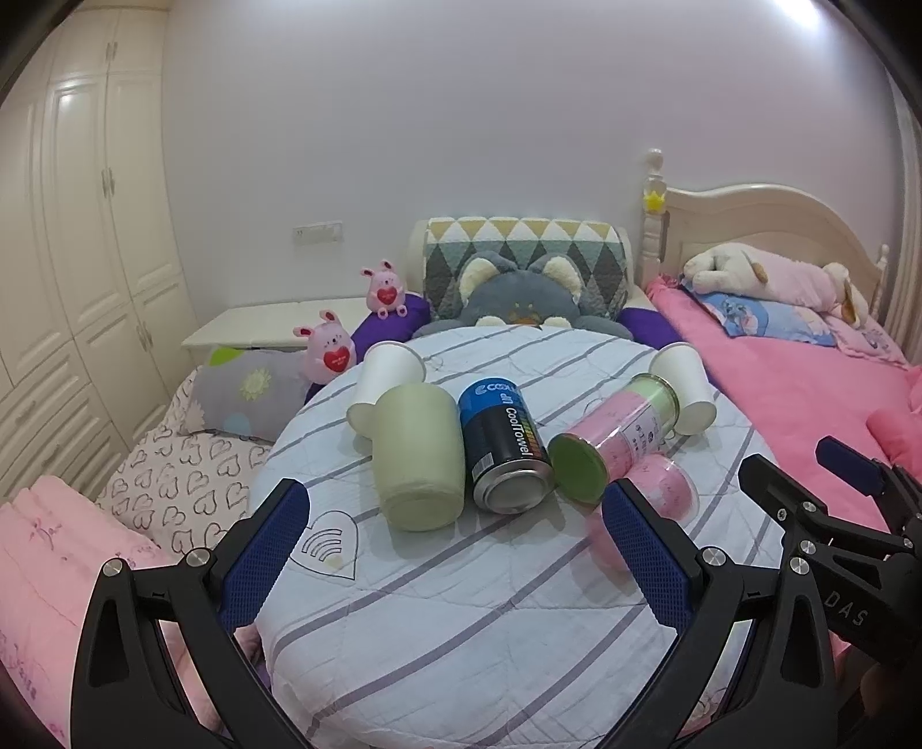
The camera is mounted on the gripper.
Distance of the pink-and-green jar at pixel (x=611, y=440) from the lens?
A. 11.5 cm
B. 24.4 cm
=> B.
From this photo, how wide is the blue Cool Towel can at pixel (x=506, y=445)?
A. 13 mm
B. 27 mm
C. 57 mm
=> C.
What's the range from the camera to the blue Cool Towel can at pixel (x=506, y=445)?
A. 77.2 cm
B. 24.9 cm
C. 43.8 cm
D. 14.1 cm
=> B.
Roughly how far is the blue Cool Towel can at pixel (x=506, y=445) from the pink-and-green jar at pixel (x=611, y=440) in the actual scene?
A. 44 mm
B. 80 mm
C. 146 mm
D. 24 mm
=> B.
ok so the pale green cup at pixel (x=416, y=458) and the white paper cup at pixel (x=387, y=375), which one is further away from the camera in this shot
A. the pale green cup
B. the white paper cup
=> B.
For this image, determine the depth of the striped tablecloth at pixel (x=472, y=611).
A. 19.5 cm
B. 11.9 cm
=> A.
